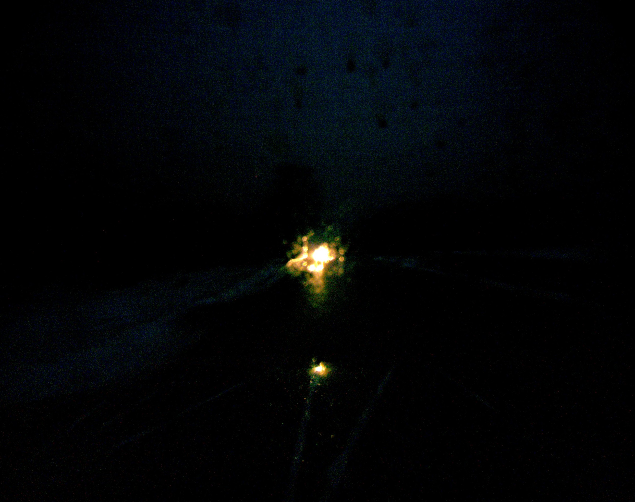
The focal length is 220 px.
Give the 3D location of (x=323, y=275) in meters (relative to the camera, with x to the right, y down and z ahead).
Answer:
(0.31, 1.41, 14.21)

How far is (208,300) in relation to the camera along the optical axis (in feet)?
28.0

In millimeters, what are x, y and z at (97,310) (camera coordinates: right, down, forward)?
(-8702, 2222, 8777)

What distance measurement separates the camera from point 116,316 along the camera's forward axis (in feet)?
25.0

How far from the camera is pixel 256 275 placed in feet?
54.7

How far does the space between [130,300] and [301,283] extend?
8218 millimetres

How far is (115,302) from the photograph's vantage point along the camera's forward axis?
10.3m

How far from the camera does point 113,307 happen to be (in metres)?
9.01

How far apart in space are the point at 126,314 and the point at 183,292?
4.07 m

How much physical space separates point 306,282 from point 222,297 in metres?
4.16

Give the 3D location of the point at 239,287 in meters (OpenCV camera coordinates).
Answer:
(-4.25, 1.82, 12.02)

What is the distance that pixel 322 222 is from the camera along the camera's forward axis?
37666 millimetres

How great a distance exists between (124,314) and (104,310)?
170 centimetres

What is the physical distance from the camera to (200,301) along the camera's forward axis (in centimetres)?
859

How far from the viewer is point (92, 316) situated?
25.7ft

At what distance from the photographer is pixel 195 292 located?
1125 centimetres
